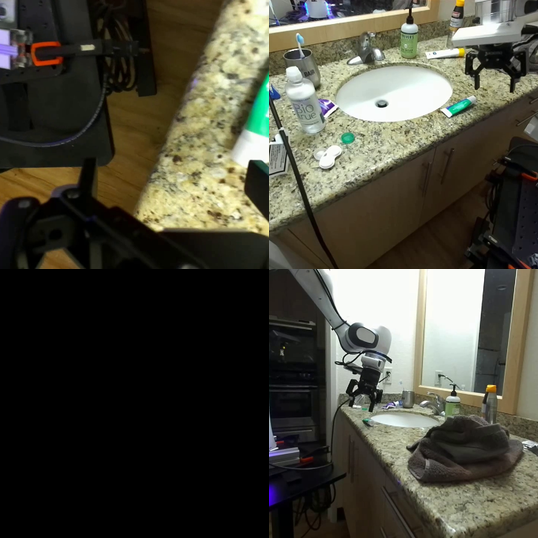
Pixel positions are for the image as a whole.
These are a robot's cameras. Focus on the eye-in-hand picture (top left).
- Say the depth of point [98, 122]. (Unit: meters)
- Its depth is about 0.377 meters.
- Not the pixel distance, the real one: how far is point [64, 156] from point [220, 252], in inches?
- I get 13.7 inches.
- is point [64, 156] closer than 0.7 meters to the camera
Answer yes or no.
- Yes.
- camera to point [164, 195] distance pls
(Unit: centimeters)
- Close to 25.3 centimeters.
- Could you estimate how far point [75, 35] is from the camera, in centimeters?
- Looks like 33.8 centimeters.
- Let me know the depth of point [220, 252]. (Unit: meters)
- I'd say 0.088 meters.
